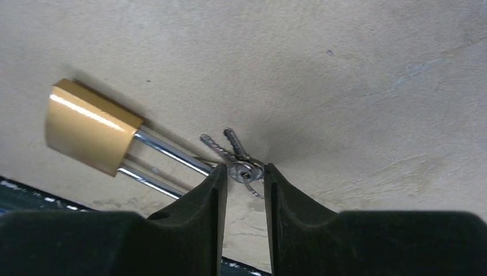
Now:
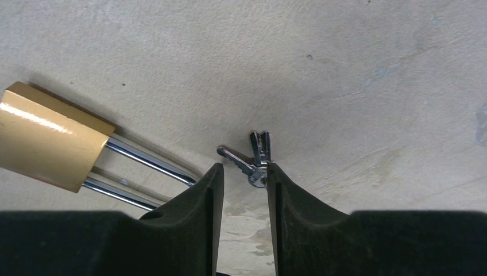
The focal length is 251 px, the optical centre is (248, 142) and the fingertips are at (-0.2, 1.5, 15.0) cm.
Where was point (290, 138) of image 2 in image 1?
[312, 138]
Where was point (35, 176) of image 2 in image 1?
[82, 160]
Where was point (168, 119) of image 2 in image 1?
[190, 114]
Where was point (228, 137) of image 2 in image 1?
[248, 133]
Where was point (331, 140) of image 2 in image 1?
[357, 142]
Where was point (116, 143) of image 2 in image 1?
[143, 135]
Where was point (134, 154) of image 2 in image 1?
[160, 146]
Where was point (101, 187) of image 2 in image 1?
[135, 174]
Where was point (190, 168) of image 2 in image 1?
[213, 162]
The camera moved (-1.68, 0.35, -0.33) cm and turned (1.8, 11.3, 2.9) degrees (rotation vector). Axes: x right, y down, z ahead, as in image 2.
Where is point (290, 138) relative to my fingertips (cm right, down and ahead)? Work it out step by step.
In image 1: (312, 138)
Lens distortion: small
With the camera's turn undone = (312, 138) rotated by (-1.8, -11.3, -2.9) degrees = (261, 144)
Parallax in x = 261 − 290 = -29 px
Pixels from centre = 261 − 248 = 13 px
Depth = (focal length × move right − pixels from centre × move ahead) / parallax = (251 × (-1.68) − 13 × (-0.33)) / (-29) = (-421.68 − (-4.29)) / (-29) = -417.39 / (-29) = 14.4 cm
Right of the camera = (x − centre x) × depth / focal length = (290 − 248) × 14.4 / 251 = 2.4 cm
Down from the camera = (y − centre y) × depth / focal length = (138 − 142) × 14.4 / 251 = -0.2 cm
From the fingertips = (right, down, depth) − fingertips = (2.4, -0.2, 14.4) − (-0.2, 1.5, 15.0) = (2.6, -1.7, -0.6) cm
Between the fingers? maybe
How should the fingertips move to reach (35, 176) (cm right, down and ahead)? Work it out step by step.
In image 1: (82, 160)
Lens distortion: small
With the camera's turn undone = (82, 160) rotated by (-1.8, -11.3, -2.9) degrees = (0, 183)
Parallax in x = 0 − 35 = -35 px
Pixels from centre = 0 − 248 = -248 px
Depth = (focal length × move right − pixels from centre × move ahead) / parallax = (251 × (-1.68) − (-248) × (-0.33)) / (-35) = (-421.68 − 81.84) / (-35) = -503.52 / (-35) = 14.4 cm
Right of the camera ≈ -12.4 cm
Down from the camera ≈ 2.0 cm
From the fingertips = (right, down, depth) − fingertips = (-12.4, 2.0, 14.4) − (-0.2, 1.5, 15.0) = (-12.2, 0.5, -0.6) cm
Between the fingers? no
